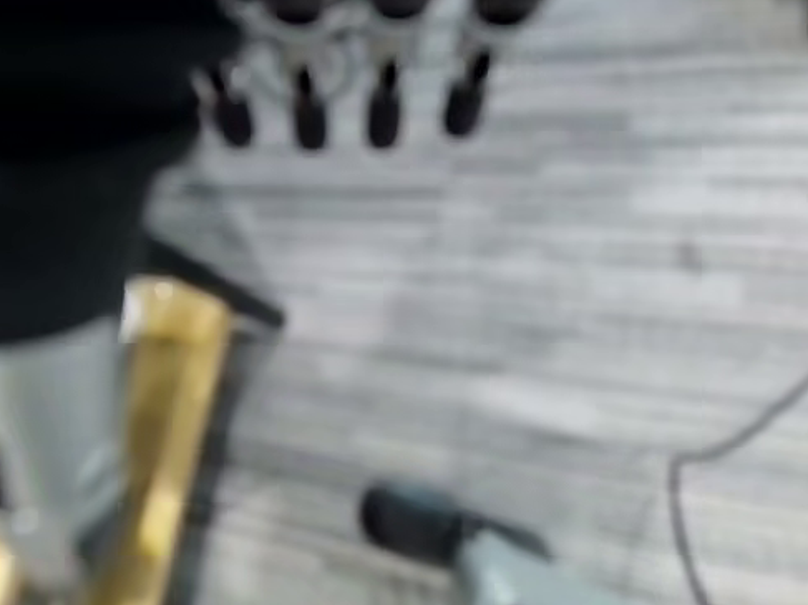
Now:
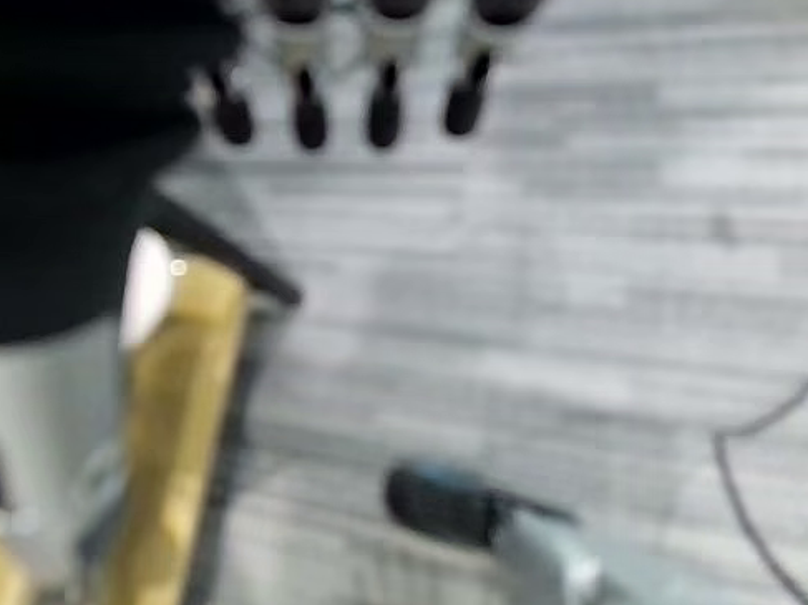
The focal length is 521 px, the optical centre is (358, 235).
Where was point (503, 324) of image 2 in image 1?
[477, 347]
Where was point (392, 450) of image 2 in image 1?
[368, 470]
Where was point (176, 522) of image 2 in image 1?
[155, 540]
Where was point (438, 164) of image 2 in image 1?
[418, 189]
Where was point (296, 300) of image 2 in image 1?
[278, 322]
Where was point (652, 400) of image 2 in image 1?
[619, 424]
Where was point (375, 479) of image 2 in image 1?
[351, 499]
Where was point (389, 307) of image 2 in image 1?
[368, 329]
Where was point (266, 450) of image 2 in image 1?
[247, 469]
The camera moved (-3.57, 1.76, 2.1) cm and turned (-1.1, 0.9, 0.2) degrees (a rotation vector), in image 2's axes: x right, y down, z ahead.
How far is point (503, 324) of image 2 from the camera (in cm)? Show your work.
Same point in image 1: (477, 347)
Lens distortion: small
Corrected for the turn = (477, 347) rotated by (1.1, -0.9, -0.2) degrees = (468, 336)
Disparity in x = 468 - 503 = -35 px
Pixels from centre = 468 - 358 = 110 px
Depth = (focal length * move right - pixels from centre * move ahead) / disparity = (521 * (-3.57) - 110 * 2.1) / (-35) = (-1859.97 - 231) / (-35) = -2090.97 / (-35) = 59.7 cm
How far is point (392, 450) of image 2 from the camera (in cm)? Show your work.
Same point in image 1: (368, 470)
Lens distortion: small
Corrected for the turn = (368, 470) rotated by (1.1, -0.9, -0.2) degrees = (361, 458)
Disparity in x = 361 - 392 = -31 px
Pixels from centre = 361 - 358 = 3 px
Depth = (focal length * move right - pixels from centre * move ahead) / disparity = (521 * (-3.57) - 3 * 2.1) / (-31) = (-1859.97 - 6.3) / (-31) = -1866.27 / (-31) = 60.2 cm
